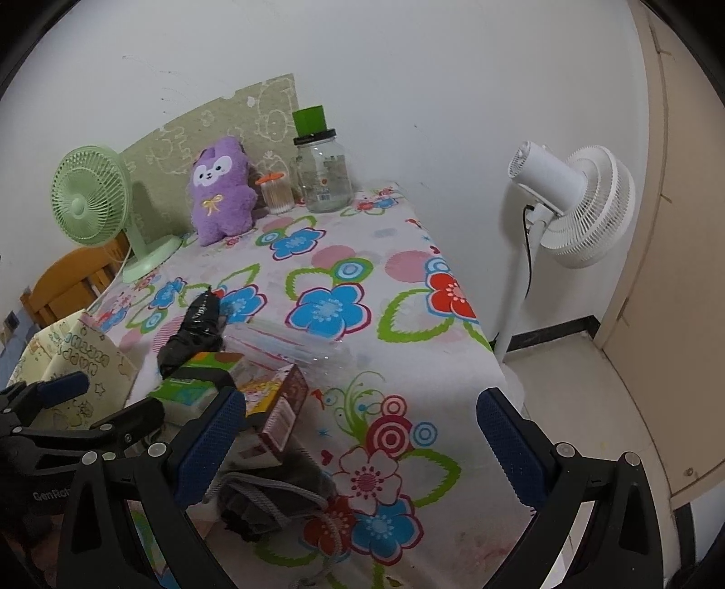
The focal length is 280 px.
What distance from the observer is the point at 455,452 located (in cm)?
14.3

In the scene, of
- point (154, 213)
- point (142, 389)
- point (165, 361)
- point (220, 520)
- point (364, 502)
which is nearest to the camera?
point (220, 520)

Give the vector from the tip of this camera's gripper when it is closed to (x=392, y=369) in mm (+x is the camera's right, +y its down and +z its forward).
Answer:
(22, 7, 69)

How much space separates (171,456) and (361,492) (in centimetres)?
11.2

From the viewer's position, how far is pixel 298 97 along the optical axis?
434mm

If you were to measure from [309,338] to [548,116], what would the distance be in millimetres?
755

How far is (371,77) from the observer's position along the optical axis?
417mm

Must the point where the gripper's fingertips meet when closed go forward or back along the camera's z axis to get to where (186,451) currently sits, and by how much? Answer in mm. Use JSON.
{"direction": "back", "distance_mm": 65}

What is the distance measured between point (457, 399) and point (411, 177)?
0.534 meters

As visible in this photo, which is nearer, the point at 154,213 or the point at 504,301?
the point at 154,213

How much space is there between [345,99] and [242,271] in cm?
40.5

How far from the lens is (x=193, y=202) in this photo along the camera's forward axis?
17.74 inches

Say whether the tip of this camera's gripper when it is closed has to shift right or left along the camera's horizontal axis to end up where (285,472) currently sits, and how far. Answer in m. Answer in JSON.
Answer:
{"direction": "left", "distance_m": 0.038}

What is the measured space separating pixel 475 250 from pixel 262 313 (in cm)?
60.8

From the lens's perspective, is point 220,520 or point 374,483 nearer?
point 220,520

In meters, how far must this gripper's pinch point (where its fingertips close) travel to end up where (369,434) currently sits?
0.054

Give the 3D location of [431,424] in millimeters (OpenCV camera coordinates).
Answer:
(44, 71, 161)

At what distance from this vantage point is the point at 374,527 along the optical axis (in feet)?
0.384

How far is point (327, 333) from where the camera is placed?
238 mm

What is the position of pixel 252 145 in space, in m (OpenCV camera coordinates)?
(-0.229, -0.351, 0.489)

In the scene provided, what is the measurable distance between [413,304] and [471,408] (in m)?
0.112

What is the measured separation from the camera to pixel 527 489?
6.2cm

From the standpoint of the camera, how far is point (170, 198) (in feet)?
1.737

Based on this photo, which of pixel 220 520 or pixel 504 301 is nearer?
pixel 220 520

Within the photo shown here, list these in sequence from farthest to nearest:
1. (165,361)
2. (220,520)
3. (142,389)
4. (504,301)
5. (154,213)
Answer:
(504,301), (154,213), (142,389), (165,361), (220,520)

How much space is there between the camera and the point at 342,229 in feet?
1.292

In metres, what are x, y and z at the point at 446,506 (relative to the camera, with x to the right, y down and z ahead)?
(0.047, 0.107, 0.119)
